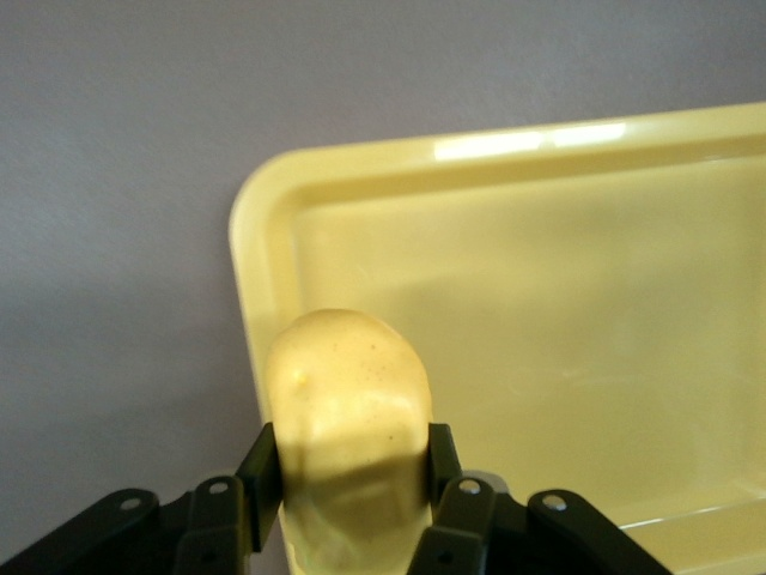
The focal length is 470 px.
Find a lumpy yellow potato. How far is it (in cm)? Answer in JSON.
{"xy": [347, 382], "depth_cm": 13.7}
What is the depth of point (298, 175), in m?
0.21
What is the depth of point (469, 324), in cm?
25.3
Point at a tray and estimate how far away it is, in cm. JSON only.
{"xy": [567, 270], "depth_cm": 25.4}
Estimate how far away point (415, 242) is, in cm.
24.3
